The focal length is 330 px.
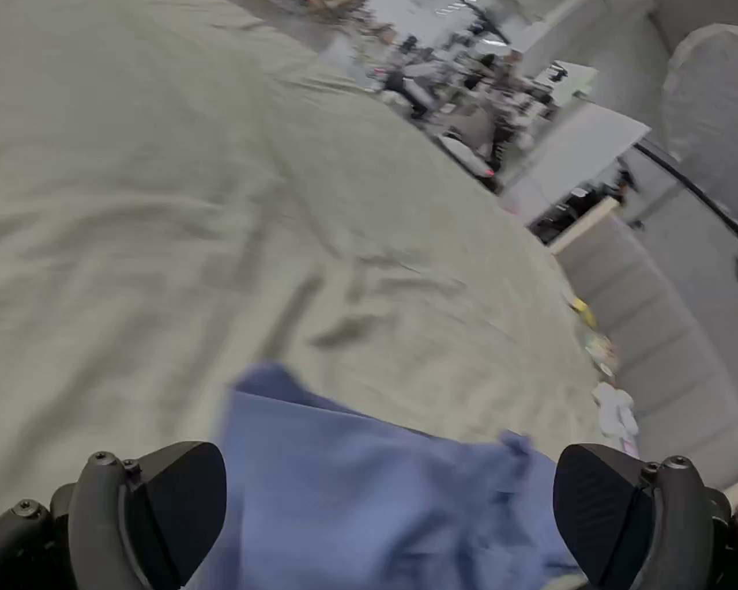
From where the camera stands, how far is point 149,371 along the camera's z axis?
144 millimetres

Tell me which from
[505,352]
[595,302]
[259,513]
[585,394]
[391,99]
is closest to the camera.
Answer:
[259,513]

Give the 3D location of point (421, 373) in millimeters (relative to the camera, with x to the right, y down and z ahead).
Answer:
(47, 72, 291)

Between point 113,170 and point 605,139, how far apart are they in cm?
347.4

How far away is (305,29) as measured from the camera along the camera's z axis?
3.505m

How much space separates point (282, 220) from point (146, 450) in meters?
0.214

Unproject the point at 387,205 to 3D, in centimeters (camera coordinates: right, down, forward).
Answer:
(2.4, -12.4, 44.6)

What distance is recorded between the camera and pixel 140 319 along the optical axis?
0.510 feet

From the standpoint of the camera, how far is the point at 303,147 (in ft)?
1.276

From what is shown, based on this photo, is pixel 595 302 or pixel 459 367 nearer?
pixel 459 367

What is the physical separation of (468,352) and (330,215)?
0.220 m

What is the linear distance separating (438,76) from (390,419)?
425.5 cm

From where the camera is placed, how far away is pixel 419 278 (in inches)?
15.19

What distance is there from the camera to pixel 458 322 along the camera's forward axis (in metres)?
0.391

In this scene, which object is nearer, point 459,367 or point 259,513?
point 259,513

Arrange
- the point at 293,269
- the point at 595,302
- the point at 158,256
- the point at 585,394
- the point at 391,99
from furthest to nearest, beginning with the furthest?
1. the point at 391,99
2. the point at 595,302
3. the point at 585,394
4. the point at 293,269
5. the point at 158,256

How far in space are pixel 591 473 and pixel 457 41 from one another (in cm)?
431.2

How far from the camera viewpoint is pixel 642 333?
79.8cm

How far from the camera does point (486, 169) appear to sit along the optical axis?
2623 mm

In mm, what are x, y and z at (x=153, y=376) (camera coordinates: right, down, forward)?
(-112, 42, 144)

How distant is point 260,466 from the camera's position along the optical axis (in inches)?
5.91

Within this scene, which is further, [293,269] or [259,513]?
[293,269]

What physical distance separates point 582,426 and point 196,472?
2.080 ft
